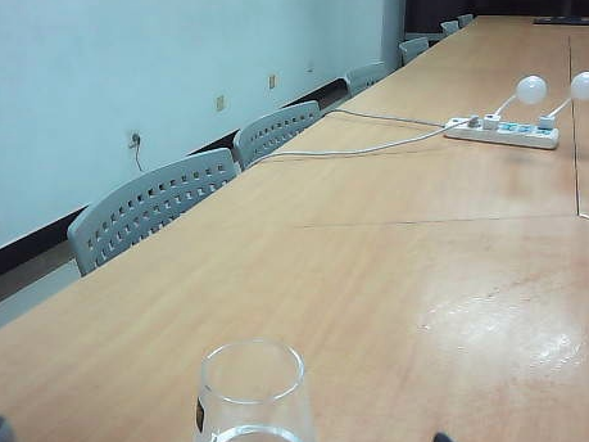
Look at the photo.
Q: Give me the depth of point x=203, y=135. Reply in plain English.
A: It's roughly 12.6 ft from the lens.
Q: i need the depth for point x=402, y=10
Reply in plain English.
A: Close to 20.2 ft.
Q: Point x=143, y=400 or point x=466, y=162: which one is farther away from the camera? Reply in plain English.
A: That's point x=466, y=162.
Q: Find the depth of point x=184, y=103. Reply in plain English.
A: It's roughly 11.7 ft from the lens.
